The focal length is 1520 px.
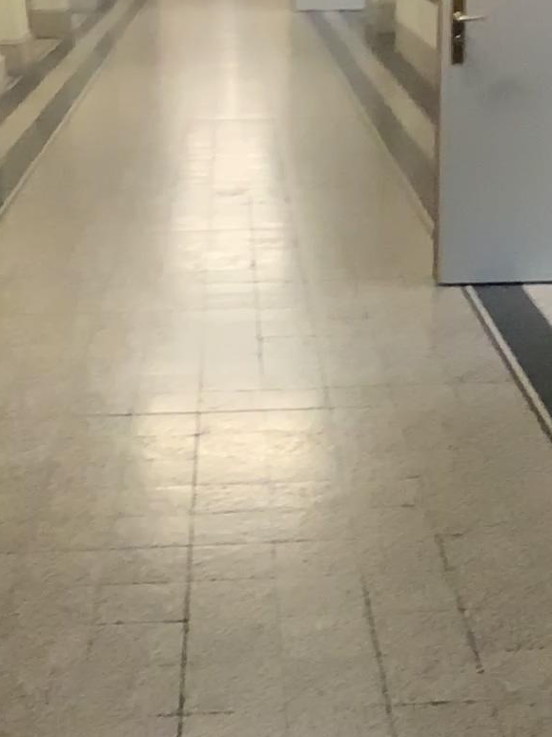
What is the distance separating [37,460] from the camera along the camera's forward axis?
13.7ft

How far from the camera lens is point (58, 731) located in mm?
2818

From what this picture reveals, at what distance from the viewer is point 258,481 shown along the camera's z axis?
157 inches

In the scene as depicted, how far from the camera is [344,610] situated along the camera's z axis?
327 cm

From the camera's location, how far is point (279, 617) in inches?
128

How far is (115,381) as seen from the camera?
480 centimetres

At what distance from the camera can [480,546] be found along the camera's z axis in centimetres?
357
